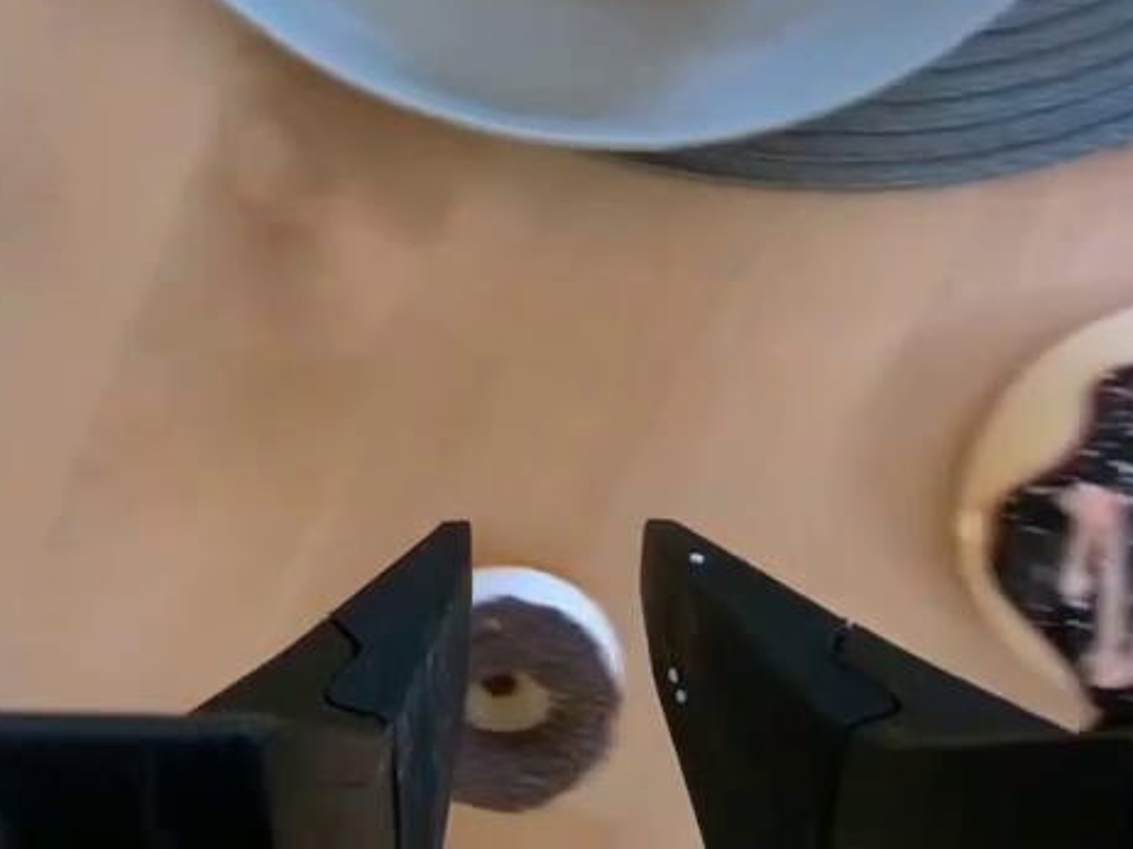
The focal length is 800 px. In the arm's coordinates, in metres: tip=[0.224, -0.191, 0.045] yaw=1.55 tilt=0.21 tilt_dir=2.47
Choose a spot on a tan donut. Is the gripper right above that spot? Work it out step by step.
Tan donut: pixel (1119, 512)
Where the gripper would land: (477, 467)
Error right in the picture: about 0.109 m
Error up in the picture: about -0.003 m
Picture right, in the arm's axes = (cos(yaw), sin(yaw)) = (cos(1.55), sin(1.55)) = (0.021, 1.000)
Picture up, in the arm's axes = (-sin(yaw), cos(yaw)) = (-1.000, 0.021)
Move = error right * picture right + error up * picture up = 0.109 * (0.021, 1.000) + (-0.003) * (-1.000, 0.021) = (0.005, 0.109) m
Target = tip + move = (0.224, -0.191) + (0.005, 0.109) = (0.229, -0.082) m
Length of the move = sqrt(0.005^2 + 0.109^2) = 0.109 m
Lined up (within 0.02 m)? 0.109 >= 0.02, so no
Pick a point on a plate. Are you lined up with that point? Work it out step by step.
Plate: pixel (652, 57)
Where the gripper would land: (477, 467)
Error right in the picture: about 0.027 m
Error up in the picture: about 0.075 m
Picture right, in the arm's axes = (cos(yaw), sin(yaw)) = (cos(1.55), sin(1.55)) = (0.021, 1.000)
Picture up, in the arm's axes = (-sin(yaw), cos(yaw)) = (-1.000, 0.021)
Move = error right * picture right + error up * picture up = 0.027 * (0.021, 1.000) + 0.075 * (-1.000, 0.021) = (-0.074, 0.029) m
Target = tip + move = (0.224, -0.191) + (-0.074, 0.029) = (0.150, -0.162) m
Length of the move = sqrt((-0.074)^2 + 0.029^2) = 0.079 m
Lined up (within 0.02 m)? 0.079 >= 0.02, so no
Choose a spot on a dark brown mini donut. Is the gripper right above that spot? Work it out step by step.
Dark brown mini donut: pixel (522, 693)
Where the gripper would land: (477, 467)
Error right in the picture: about 0.009 m
Error up in the picture: about -0.050 m
Picture right, in the arm's axes = (cos(yaw), sin(yaw)) = (cos(1.55), sin(1.55)) = (0.021, 1.000)
Picture up, in the arm's axes = (-sin(yaw), cos(yaw)) = (-1.000, 0.021)
Move = error right * picture right + error up * picture up = 0.009 * (0.021, 1.000) + (-0.050) * (-1.000, 0.021) = (0.050, 0.008) m
Target = tip + move = (0.224, -0.191) + (0.050, 0.008) = (0.274, -0.183) m
Length of the move = sqrt(0.050^2 + 0.008^2) = 0.051 m
Lined up (within 0.02 m)? 0.051 >= 0.02, so no
